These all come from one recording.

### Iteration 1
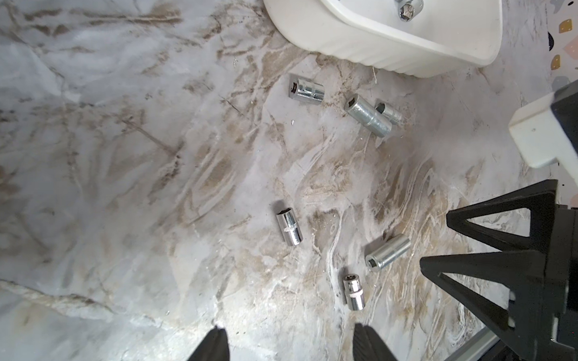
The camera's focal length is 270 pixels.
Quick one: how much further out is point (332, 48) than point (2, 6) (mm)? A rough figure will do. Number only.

73

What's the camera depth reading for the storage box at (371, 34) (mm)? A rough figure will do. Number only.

177


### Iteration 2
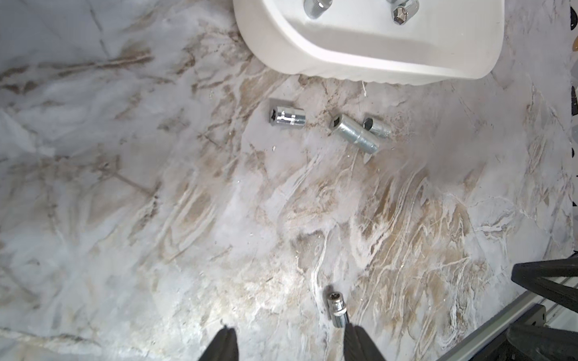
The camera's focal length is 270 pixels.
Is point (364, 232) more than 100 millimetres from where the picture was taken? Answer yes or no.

yes

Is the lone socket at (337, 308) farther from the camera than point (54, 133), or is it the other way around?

lone socket at (337, 308)

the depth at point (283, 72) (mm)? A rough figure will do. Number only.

217

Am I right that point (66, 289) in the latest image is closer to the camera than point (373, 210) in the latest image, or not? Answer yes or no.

yes

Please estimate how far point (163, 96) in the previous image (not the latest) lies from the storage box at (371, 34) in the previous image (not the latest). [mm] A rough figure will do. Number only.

137

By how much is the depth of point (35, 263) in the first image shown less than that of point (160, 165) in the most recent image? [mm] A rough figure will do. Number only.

41

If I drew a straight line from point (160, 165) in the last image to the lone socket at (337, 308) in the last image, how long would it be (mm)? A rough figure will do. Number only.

177

